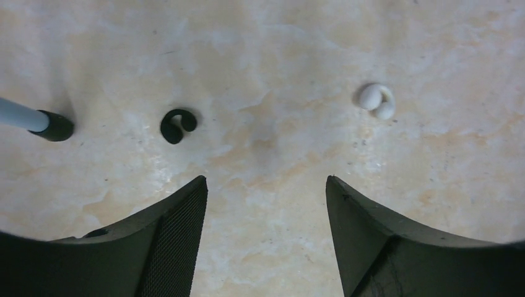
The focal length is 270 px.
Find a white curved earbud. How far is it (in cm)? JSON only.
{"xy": [376, 98], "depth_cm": 18.7}
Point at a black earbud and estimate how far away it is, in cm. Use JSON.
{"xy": [172, 133], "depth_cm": 19.3}
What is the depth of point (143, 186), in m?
0.21
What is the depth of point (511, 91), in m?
0.20
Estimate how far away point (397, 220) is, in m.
0.09
